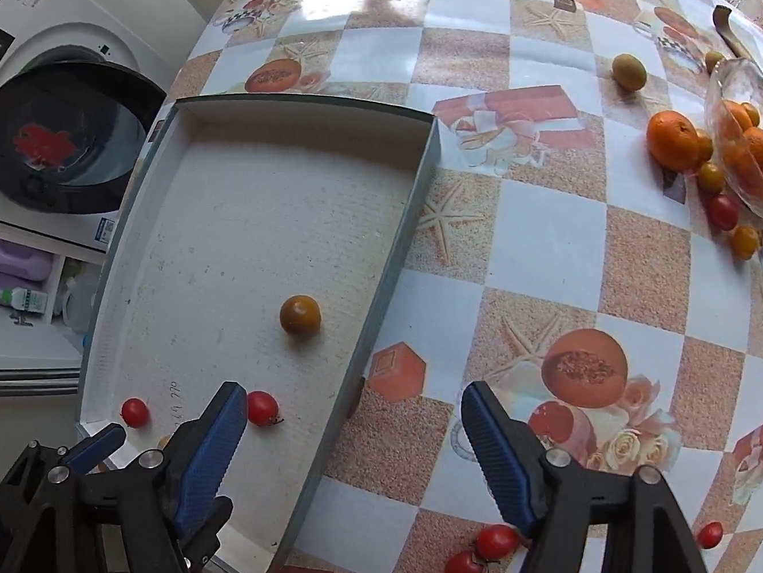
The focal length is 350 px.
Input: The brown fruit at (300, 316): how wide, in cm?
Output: Approx. 2.2 cm
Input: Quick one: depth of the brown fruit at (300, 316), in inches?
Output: Approx. 7.1 in
